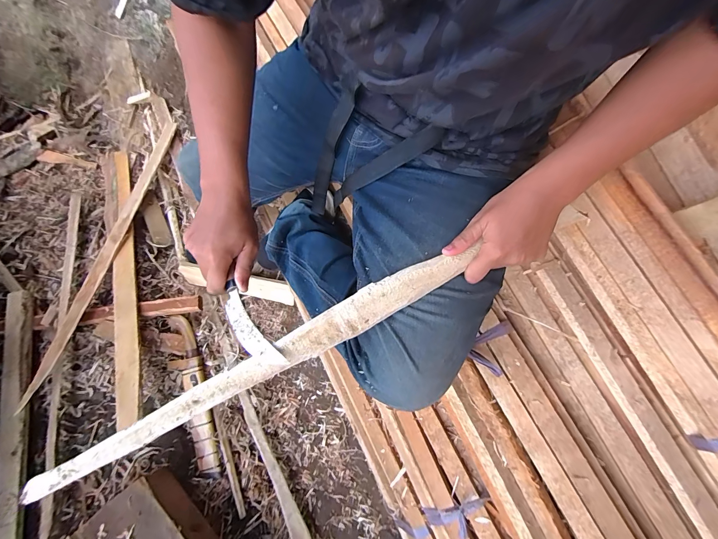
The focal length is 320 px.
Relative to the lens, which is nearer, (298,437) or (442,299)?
(442,299)

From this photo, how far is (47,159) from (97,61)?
471 mm

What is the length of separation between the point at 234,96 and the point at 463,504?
0.680 m

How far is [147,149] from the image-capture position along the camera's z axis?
115.8 cm

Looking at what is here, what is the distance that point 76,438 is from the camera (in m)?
0.873

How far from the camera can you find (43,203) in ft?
3.422

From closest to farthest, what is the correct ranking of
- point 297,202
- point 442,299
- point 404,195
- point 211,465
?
point 442,299 → point 404,195 → point 297,202 → point 211,465

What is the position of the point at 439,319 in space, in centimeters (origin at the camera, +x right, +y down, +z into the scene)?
(9.1, 5.7, 35.8)

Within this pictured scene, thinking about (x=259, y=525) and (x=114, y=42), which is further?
(x=114, y=42)

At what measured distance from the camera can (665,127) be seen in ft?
0.949

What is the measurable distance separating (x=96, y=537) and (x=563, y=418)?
100.8 cm

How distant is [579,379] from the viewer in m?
0.475

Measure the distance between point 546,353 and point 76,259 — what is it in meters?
1.267

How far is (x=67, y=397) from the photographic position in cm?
89.6

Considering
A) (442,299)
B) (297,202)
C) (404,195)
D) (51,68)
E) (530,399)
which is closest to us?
(442,299)

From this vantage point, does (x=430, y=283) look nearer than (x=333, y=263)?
Yes

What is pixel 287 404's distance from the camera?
933 mm

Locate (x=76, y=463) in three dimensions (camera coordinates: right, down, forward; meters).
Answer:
(-0.288, 0.198, 0.323)

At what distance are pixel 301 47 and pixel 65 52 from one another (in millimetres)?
1386

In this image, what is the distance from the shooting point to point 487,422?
1.514 feet

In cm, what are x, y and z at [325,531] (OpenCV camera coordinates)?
(-9.0, 70.8, 86.0)

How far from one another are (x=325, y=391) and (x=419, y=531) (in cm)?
38.4

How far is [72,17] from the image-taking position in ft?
4.263
